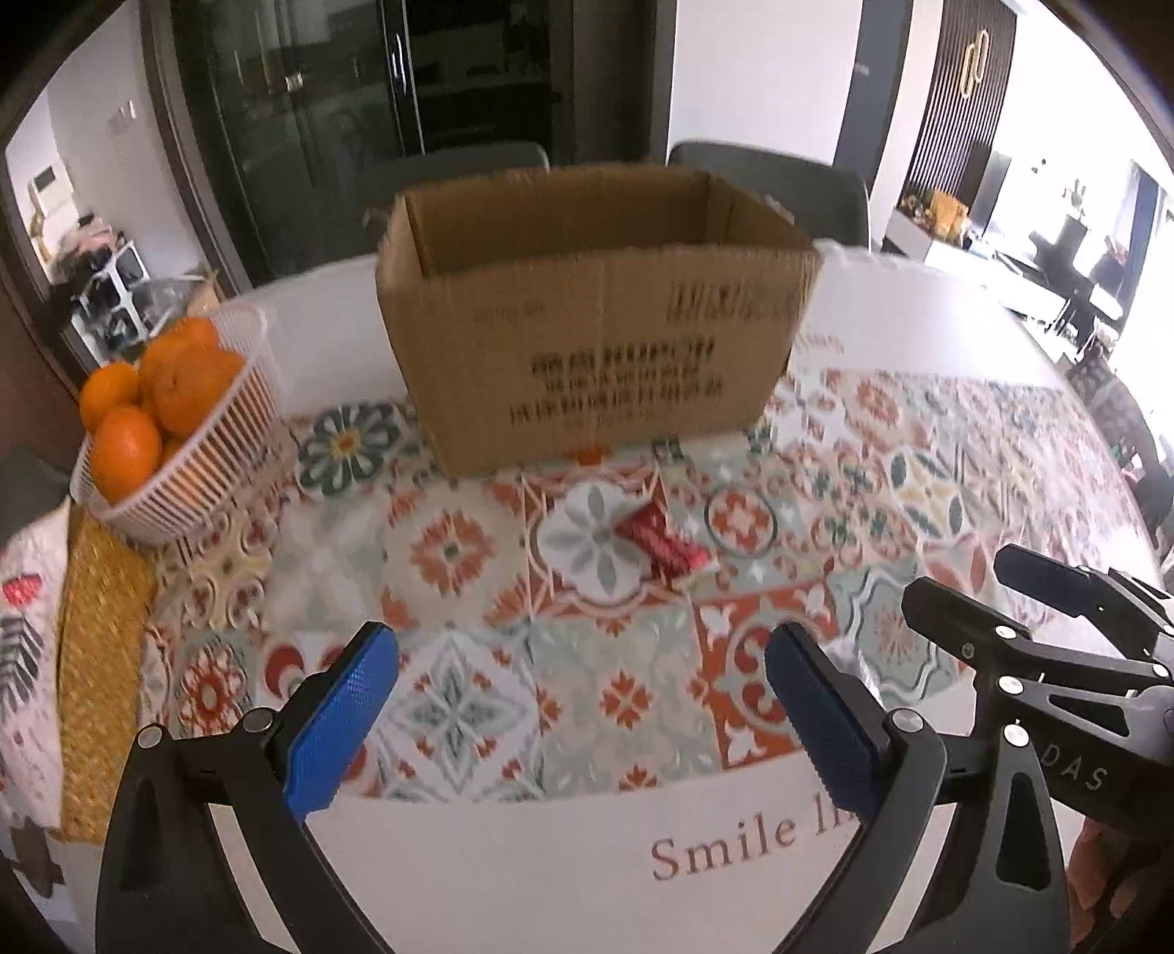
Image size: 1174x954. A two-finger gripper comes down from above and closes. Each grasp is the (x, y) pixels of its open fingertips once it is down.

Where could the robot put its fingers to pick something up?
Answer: [[628, 566], [688, 528]]

